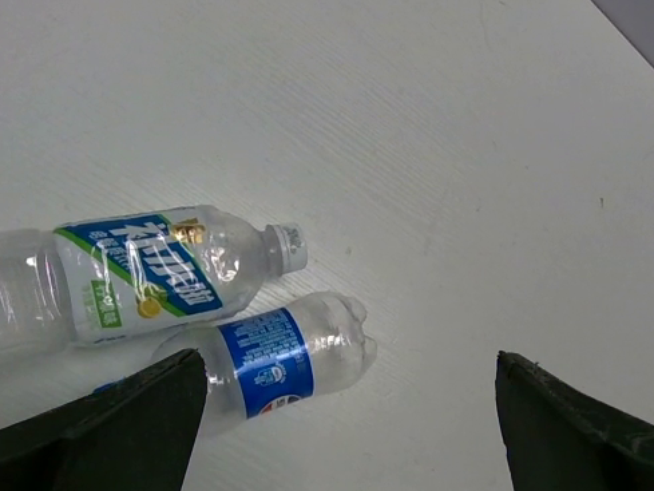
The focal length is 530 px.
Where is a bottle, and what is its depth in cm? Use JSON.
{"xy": [114, 278], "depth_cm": 25.3}
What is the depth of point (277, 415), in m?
0.346
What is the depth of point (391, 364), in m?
0.381
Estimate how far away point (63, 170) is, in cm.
30.5
